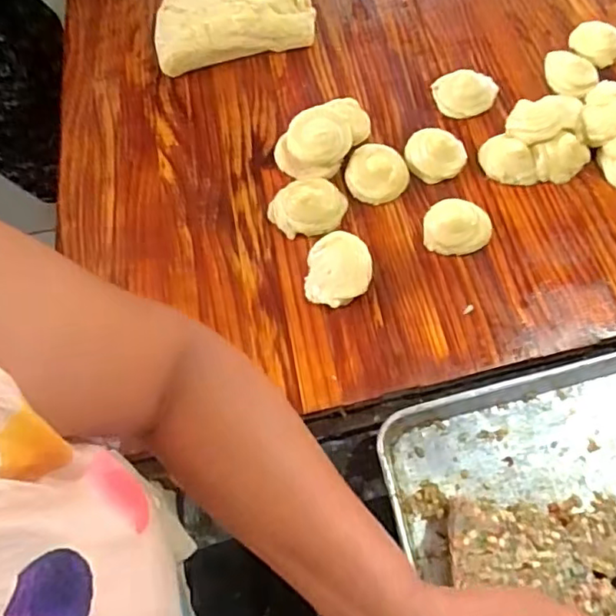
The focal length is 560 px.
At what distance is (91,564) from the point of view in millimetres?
252

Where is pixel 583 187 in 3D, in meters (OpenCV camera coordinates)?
(0.362, -0.158, 0.687)

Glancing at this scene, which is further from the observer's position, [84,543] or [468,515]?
[468,515]

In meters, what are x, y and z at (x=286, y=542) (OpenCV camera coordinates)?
(-0.010, 0.126, 0.333)

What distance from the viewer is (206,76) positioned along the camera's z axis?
2.619 ft

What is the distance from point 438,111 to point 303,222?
264mm

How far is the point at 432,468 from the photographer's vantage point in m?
0.610

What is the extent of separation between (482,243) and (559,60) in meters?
0.348

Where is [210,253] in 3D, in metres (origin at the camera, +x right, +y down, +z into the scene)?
(-0.116, -0.069, 0.699)

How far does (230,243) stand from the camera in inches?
27.55

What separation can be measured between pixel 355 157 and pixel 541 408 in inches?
14.81

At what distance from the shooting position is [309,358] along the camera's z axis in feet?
2.094

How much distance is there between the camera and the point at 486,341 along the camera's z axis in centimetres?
62.6

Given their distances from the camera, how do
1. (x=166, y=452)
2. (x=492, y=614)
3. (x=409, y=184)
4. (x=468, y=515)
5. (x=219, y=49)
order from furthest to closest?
(x=219, y=49) > (x=409, y=184) > (x=468, y=515) > (x=166, y=452) > (x=492, y=614)

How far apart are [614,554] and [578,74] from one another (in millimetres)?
617

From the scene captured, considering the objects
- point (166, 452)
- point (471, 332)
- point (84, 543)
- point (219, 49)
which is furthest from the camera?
point (219, 49)

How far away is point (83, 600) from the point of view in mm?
245

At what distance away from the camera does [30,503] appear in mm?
235

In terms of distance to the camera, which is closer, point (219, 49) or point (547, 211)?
point (547, 211)

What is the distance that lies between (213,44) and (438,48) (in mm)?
338

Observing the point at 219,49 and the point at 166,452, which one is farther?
the point at 219,49

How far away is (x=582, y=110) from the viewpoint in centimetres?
70.1

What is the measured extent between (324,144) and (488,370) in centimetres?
33.7
